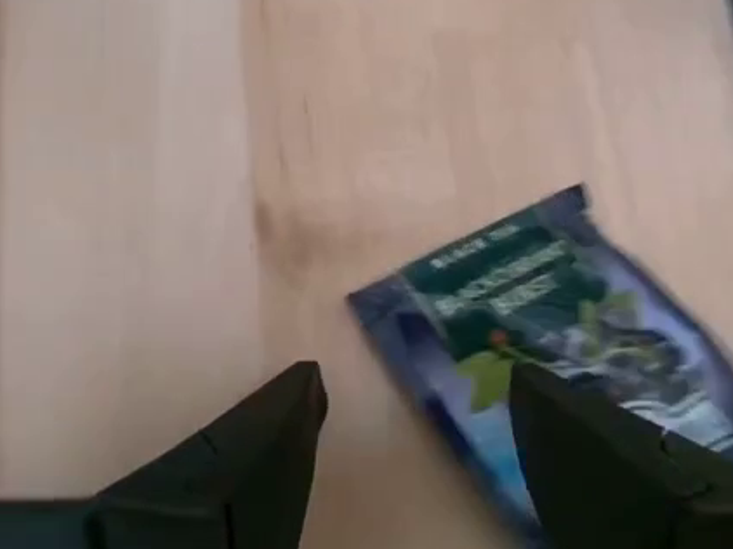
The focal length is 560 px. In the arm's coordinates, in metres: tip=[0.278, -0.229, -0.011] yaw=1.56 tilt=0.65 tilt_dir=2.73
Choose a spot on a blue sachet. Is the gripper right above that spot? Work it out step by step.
Blue sachet: pixel (568, 350)
Spot straight below the gripper: (416, 391)
Error right in the picture ≈ 0.027 m
Error up in the picture ≈ 0.007 m
Picture right, in the arm's axes = (cos(yaw), sin(yaw)) = (cos(1.56), sin(1.56)) = (0.011, 1.000)
Picture up, in the arm's axes = (-sin(yaw), cos(yaw)) = (-1.000, 0.011)
Move = error right * picture right + error up * picture up = 0.027 * (0.011, 1.000) + 0.007 * (-1.000, 0.011) = (-0.007, 0.027) m
Target = tip + move = (0.278, -0.229) + (-0.007, 0.027) = (0.271, -0.202) m
Length of the move = sqrt((-0.007)^2 + 0.027^2) = 0.028 m
Lined up (within 0.02 m)? 0.028 >= 0.02, so no
